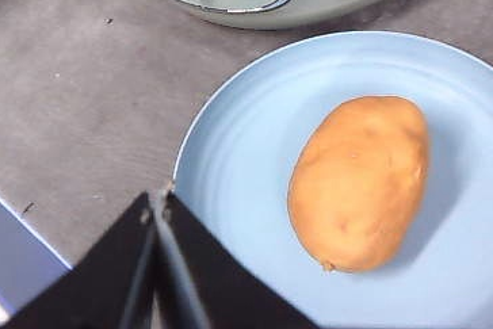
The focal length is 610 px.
the light-blue plate camera range (centimeters):
30.3
the potato camera range (centimeters):
28.7
the potato longest visible dimension (centimeters):
9.1
dist the potato @ (358, 180) to the light-blue plate @ (481, 264) (centimeters):
8.0
